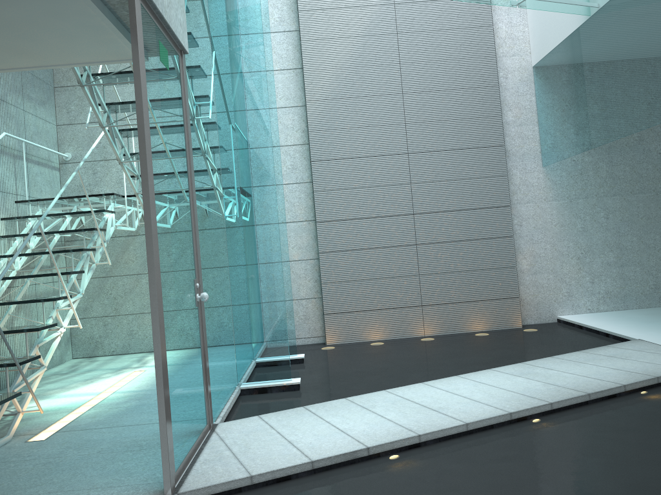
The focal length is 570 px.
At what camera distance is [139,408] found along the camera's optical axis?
11.9 ft

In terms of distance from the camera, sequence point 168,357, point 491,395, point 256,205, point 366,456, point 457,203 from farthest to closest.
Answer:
point 457,203
point 256,205
point 491,395
point 366,456
point 168,357

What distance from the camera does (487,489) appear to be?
2.17 meters

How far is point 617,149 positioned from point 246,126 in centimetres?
413

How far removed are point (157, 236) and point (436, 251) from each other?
388cm

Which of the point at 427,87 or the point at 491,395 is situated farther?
the point at 427,87

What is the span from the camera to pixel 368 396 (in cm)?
342

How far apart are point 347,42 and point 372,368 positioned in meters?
3.31

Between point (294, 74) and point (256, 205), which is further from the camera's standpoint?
point (294, 74)

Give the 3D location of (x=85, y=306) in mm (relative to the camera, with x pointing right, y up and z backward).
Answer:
(-2518, -811, -5881)

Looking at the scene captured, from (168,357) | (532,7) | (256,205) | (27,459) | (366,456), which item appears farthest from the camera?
(532,7)

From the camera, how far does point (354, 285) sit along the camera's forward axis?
227 inches

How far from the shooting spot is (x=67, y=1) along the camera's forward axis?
2.34 metres

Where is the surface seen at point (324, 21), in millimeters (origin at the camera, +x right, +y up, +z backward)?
(-63, 2118, -5871)

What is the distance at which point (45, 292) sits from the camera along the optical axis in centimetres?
542

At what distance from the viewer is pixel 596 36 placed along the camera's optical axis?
4697 millimetres

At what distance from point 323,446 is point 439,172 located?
3.74m

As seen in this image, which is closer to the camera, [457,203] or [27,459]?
[27,459]

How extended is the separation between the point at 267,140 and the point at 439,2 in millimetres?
2936

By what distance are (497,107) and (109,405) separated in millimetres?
4489

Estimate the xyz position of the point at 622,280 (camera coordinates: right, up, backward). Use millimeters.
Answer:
(3064, -557, -6002)

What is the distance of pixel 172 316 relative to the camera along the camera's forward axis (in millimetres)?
2478

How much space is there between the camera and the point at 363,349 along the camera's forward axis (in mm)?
5328
